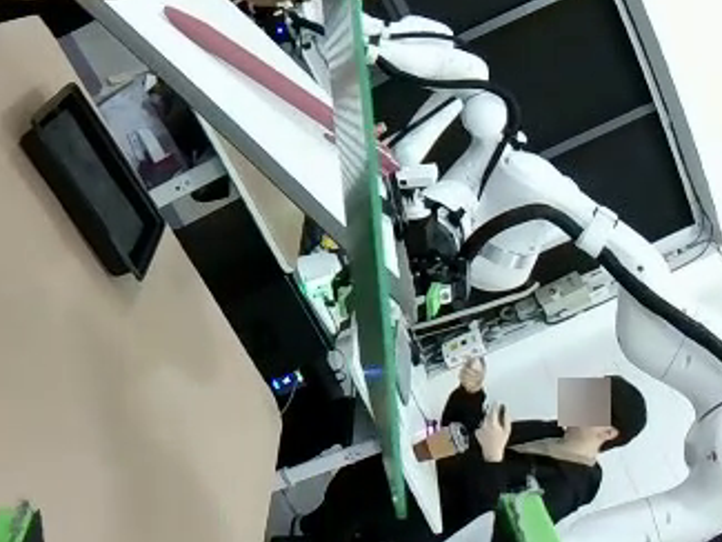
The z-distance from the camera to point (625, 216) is 518 cm.
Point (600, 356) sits 454 cm from the camera.
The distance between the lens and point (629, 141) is 496 cm.
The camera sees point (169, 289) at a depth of 87 cm.
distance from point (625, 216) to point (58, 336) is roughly 500 cm
